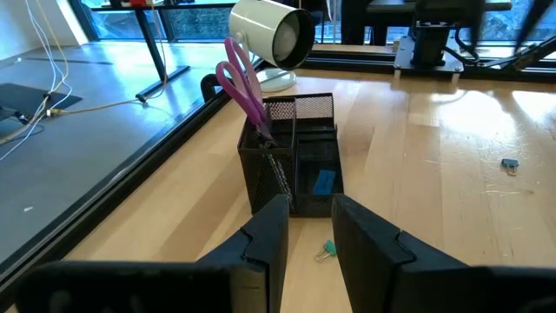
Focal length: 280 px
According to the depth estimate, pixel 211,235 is 12.3 inches from the camera.
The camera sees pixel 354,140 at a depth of 16.8 inches.
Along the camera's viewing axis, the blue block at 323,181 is 13.9 inches out.
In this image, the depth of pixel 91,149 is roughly 81.1 inches.
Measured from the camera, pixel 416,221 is 11.9 inches away.
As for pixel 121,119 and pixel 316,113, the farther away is pixel 121,119.
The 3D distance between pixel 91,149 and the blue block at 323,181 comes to 88.3 inches.
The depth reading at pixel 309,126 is 18.3 inches.
